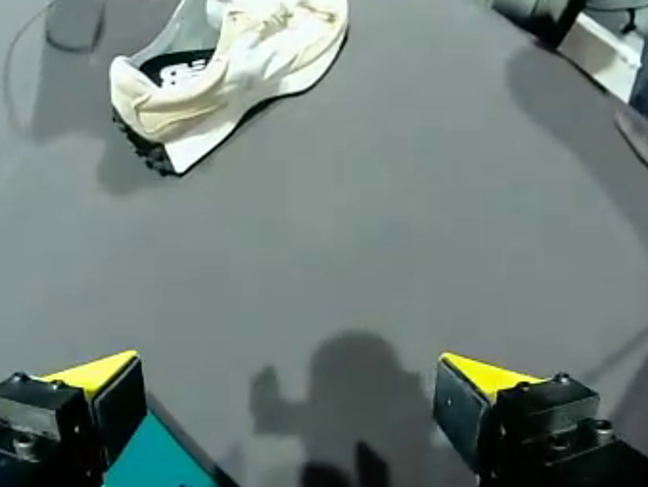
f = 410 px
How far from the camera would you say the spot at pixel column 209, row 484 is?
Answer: Depth: 258 mm.
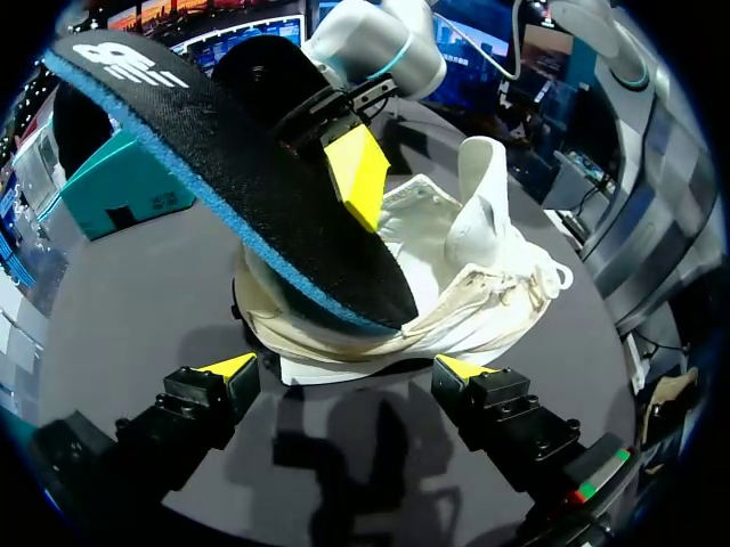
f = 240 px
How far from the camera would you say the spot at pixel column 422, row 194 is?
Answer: Depth: 138 mm.
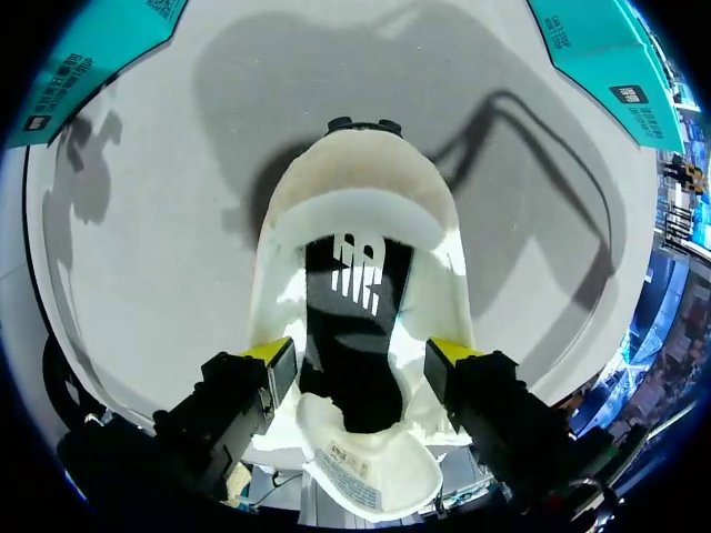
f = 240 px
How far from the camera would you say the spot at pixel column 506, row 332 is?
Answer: Depth: 213 mm.
